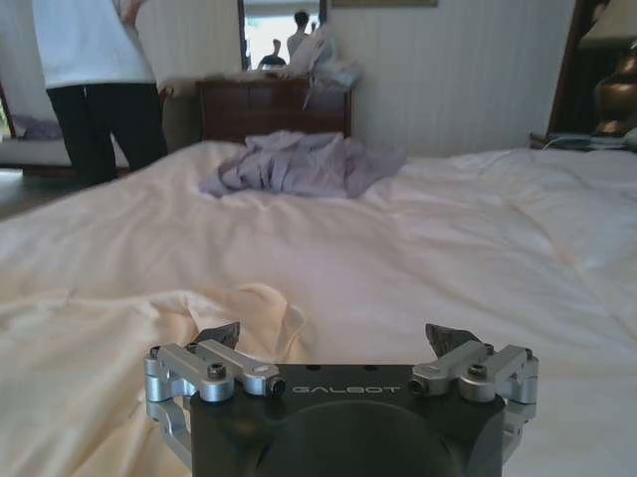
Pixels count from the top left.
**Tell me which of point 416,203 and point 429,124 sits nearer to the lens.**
point 416,203

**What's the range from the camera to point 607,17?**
about 175.2 centimetres

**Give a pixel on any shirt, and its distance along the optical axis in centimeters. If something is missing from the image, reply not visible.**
109,338, 40.2 centimetres

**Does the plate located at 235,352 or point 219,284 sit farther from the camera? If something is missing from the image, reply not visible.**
not visible

